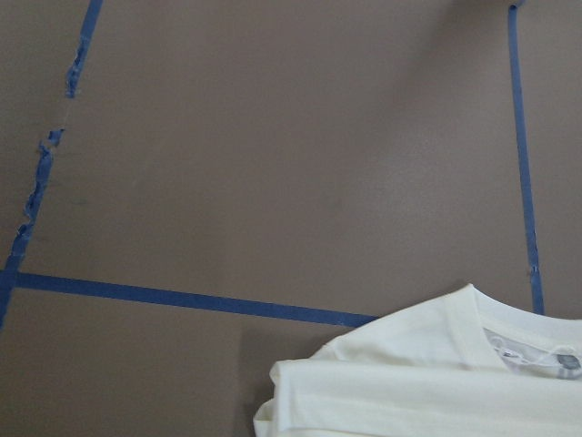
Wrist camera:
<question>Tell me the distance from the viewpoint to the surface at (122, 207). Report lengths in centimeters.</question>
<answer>Maybe 31.3 centimeters.</answer>
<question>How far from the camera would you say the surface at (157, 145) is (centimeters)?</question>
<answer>The surface at (157, 145) sits about 33.2 centimeters away.</answer>
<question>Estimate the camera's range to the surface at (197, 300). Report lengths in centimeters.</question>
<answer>Looks like 30.1 centimeters.</answer>
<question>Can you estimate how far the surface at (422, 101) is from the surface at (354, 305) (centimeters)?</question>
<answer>The distance is about 20.1 centimeters.</answer>
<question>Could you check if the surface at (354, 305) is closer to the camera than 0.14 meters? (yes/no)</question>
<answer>no</answer>
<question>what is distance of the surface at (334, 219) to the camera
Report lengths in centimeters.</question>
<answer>Maybe 33.8 centimeters.</answer>
